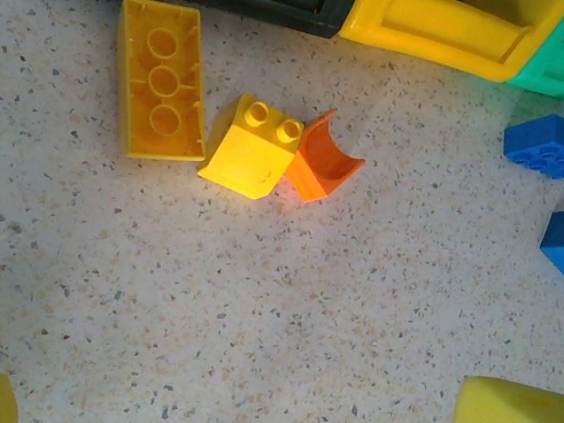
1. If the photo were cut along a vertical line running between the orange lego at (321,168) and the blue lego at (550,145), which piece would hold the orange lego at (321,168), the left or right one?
Left.
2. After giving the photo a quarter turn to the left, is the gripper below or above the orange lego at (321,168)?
Below.
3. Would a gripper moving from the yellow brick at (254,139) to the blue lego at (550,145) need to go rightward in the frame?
Yes.
